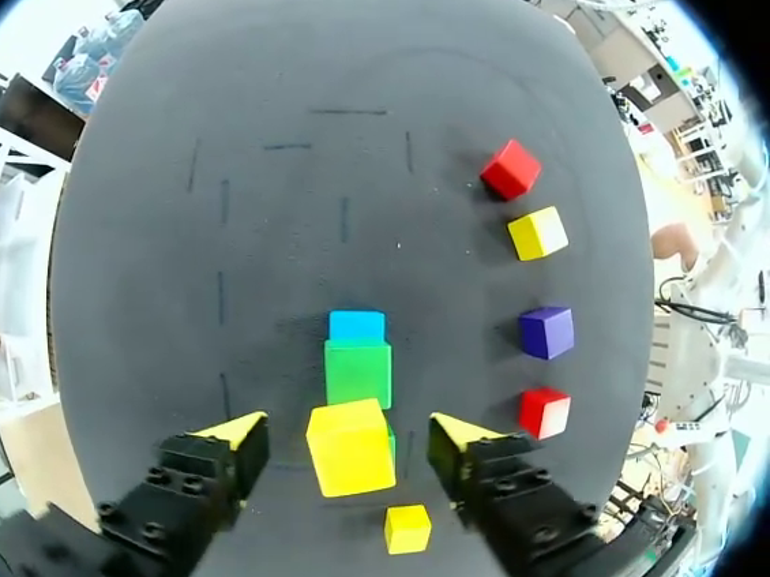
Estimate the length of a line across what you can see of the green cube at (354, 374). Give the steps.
Real span ≈ 2.9 cm
Endpoints: (326, 374), (390, 374)
Span in pixels = 390 - 326 = 64 px
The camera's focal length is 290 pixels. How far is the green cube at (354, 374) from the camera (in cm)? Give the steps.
Distance from the camera = focal length · real span / span in pixels = 290 · 2.9 / 64 = 13.1 cm
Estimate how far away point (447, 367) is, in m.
0.188
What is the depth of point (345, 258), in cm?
18.4
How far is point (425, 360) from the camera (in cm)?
18.7
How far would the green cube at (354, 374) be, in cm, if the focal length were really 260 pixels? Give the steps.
Distance from the camera = focal length · real span / span in pixels = 260 · 2.9 / 64 = 11.8 cm
